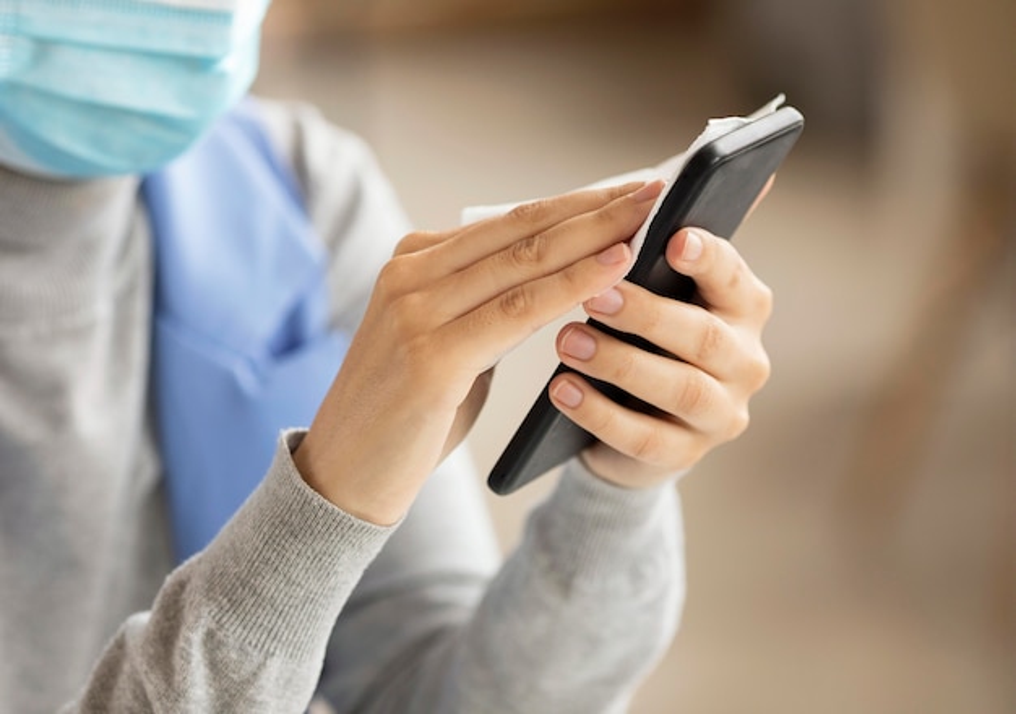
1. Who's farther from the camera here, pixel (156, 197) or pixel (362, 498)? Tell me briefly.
Out of pixel (156, 197) and pixel (362, 498), the one further from the camera is pixel (156, 197).
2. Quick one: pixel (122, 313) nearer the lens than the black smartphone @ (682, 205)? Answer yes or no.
No.
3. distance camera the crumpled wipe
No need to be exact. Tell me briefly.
The distance between the lens and the crumpled wipe is 64 centimeters.
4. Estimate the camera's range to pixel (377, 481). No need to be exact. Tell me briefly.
Looking through the camera, pixel (377, 481) is about 62 centimeters away.
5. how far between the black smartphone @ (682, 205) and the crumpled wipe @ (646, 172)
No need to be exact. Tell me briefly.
As the crow flies, the black smartphone @ (682, 205) to the crumpled wipe @ (646, 172) is 5 centimeters.
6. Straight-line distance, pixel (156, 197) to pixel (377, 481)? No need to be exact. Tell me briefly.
Between pixel (156, 197) and pixel (377, 481), the distance is 26 centimeters.
